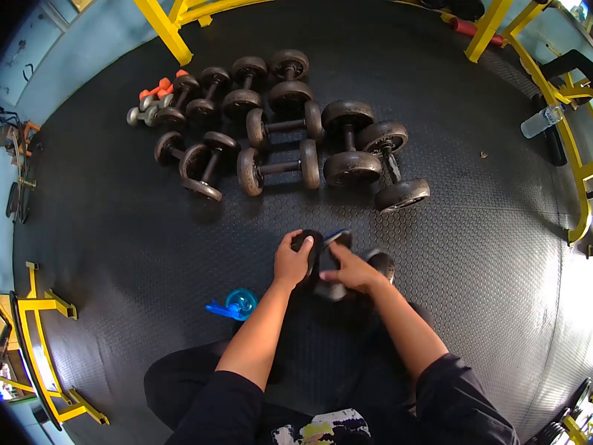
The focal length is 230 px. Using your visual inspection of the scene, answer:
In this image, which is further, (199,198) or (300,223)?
(199,198)

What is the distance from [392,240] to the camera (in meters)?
0.65

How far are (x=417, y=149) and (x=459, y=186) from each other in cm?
20.1

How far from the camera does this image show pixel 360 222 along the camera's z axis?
66.8cm

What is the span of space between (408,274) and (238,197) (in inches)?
23.13

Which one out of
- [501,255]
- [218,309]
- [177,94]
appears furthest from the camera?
[177,94]

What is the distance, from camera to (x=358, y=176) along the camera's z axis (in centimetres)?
59.2

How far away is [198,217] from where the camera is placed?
736mm

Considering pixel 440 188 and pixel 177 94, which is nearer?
pixel 440 188

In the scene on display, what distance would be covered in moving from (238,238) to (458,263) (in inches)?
28.55

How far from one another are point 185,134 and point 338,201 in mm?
632

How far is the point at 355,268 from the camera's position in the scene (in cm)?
43.1

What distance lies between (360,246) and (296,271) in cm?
25.8

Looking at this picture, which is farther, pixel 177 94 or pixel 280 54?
pixel 177 94

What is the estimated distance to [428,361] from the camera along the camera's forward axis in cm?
29.6

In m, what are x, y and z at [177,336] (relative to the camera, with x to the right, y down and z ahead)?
(-0.443, 0.410, 0.678)

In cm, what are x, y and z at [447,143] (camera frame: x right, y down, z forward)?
(54.5, -29.5, 66.6)

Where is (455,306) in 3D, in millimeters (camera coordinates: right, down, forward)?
(520, 276, 580)

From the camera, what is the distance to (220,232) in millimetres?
719

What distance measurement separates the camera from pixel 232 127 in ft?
2.58

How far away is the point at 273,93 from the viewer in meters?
0.64

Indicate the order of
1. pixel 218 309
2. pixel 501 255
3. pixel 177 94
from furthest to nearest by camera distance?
pixel 177 94, pixel 501 255, pixel 218 309

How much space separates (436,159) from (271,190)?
0.57 meters
